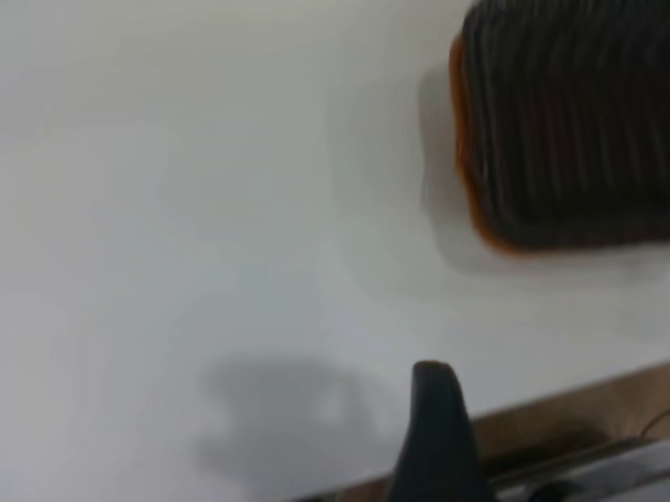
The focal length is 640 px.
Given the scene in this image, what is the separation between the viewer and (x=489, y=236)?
1.541 feet

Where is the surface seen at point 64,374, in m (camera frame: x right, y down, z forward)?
(-0.229, 0.096, 0.533)

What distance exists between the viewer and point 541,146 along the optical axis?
0.46m

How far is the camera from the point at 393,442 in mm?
540

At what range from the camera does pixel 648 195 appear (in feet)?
1.50

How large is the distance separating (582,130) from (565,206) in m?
0.06

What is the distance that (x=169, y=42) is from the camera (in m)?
0.59

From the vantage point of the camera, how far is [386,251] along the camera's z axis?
56.6cm

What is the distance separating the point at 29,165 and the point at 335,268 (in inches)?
10.97

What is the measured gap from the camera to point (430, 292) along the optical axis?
1.842 ft

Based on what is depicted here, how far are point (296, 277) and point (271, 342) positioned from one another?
0.196 ft

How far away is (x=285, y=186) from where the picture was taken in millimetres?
570

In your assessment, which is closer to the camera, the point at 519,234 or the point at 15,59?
the point at 519,234

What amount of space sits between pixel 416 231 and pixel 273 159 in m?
0.14

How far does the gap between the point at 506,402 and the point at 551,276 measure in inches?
4.65

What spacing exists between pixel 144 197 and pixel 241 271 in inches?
4.20

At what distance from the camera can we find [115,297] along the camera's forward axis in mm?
546

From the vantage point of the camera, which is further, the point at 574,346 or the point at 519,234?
the point at 574,346

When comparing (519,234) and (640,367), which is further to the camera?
(640,367)

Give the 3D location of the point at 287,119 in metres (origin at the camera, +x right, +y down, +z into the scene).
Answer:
(-0.049, -0.126, 0.580)

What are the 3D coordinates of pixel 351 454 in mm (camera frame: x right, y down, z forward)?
(8, 163, 536)
